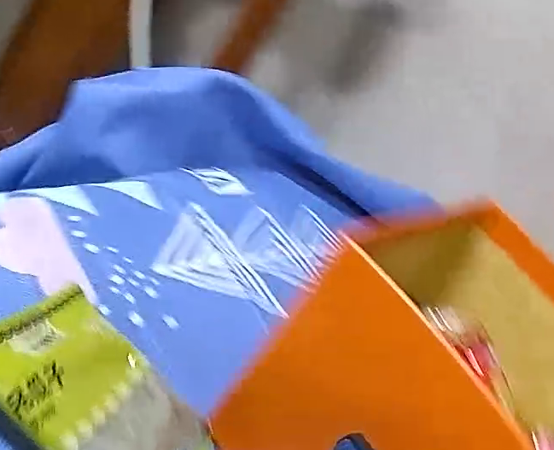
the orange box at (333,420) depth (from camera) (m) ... 0.180
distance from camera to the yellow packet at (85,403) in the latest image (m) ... 0.177
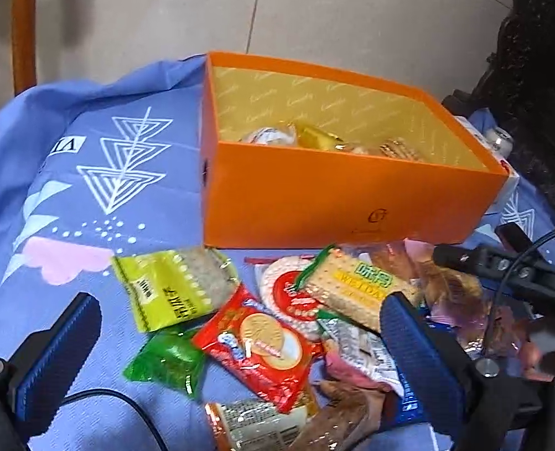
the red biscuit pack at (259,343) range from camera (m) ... 0.215
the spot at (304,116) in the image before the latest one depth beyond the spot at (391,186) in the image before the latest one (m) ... 0.105
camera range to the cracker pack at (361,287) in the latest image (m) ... 0.264
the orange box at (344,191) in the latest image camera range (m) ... 0.285
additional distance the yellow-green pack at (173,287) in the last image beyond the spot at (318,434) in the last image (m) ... 0.058
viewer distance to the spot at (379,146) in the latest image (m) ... 0.523
